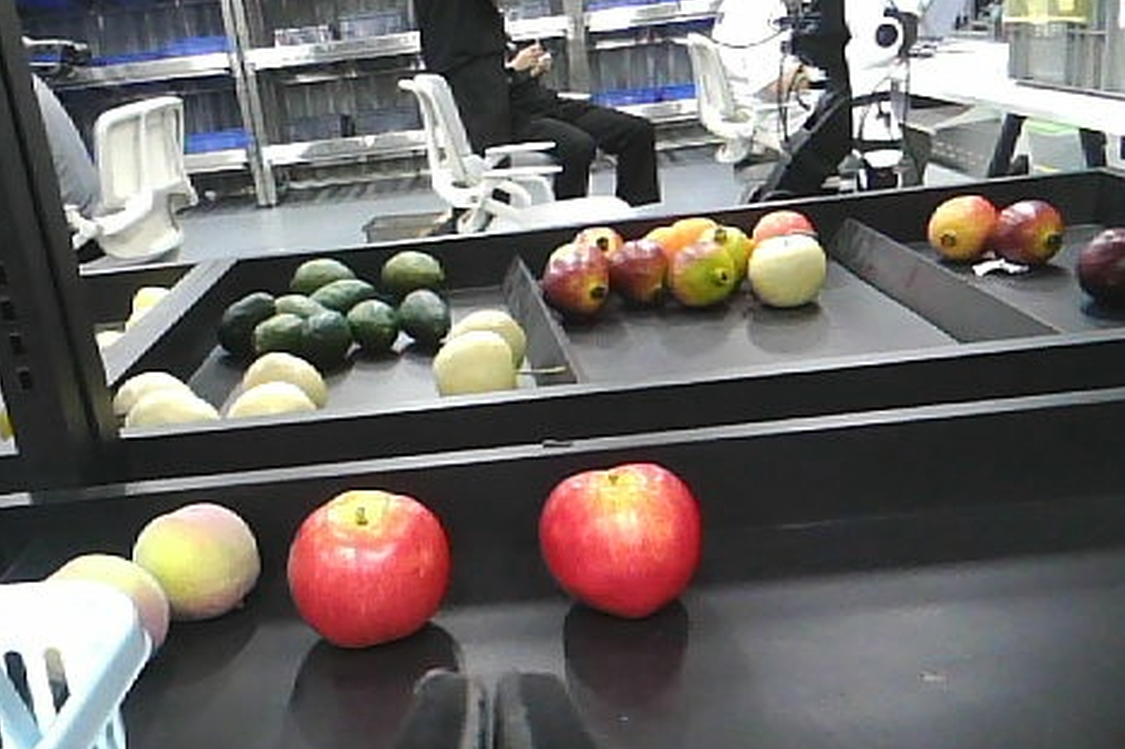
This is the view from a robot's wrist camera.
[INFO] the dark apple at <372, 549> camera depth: 68.5 centimeters
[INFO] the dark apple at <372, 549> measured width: 9.6 centimeters
